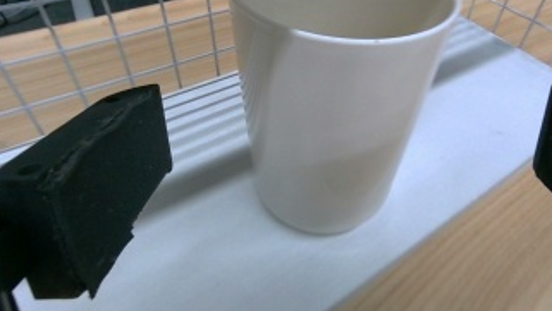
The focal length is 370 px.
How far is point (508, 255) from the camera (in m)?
0.180
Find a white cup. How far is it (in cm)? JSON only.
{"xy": [346, 7], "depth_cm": 15.7}
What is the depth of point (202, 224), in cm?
16.3
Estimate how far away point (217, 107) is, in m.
0.218
